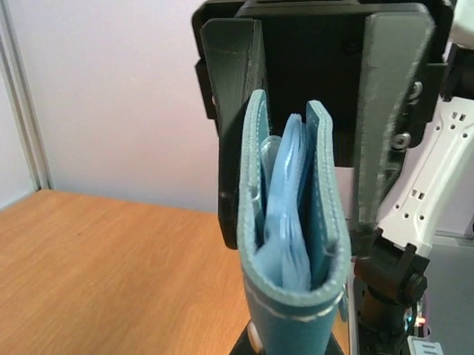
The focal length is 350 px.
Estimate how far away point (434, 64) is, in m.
0.134
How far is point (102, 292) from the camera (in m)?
0.534
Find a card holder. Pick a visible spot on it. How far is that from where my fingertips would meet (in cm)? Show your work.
Where the fingertips would meet: at (286, 336), depth ≈ 9.5 cm
Card holder: at (292, 304), depth ≈ 4.4 cm
Ahead = object depth - fingertip depth = 4.4 - 9.5 = -5.1 cm
Right of the fingertips ≈ 0.0 cm
Down from the fingertips ≈ -2.2 cm
Straight-line distance = √(ahead² + right² + down²) = √((-5.1)² + 0.0² + (-2.2)²) = 5.6 cm
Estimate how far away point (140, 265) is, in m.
0.597
